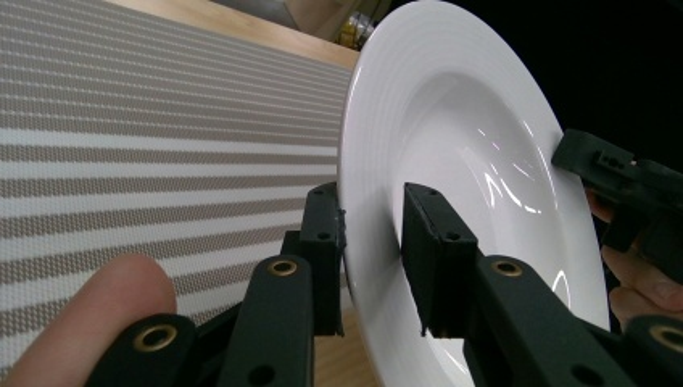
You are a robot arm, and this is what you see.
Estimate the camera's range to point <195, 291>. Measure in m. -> 0.194 m, roughly.
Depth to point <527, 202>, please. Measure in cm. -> Approximately 20.8 cm.
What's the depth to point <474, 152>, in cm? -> Roughly 19.2 cm.
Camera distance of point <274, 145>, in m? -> Roughly 0.305 m from the viewpoint.
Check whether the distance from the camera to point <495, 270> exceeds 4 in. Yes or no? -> no
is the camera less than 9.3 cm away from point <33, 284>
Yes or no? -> no
